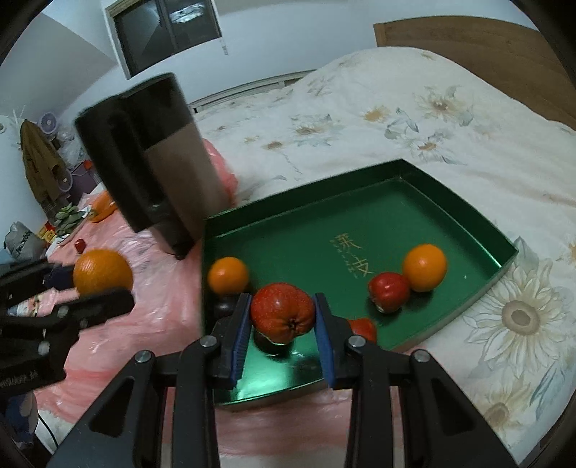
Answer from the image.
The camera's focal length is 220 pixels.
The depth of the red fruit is ten centimetres.
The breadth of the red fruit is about three centimetres.
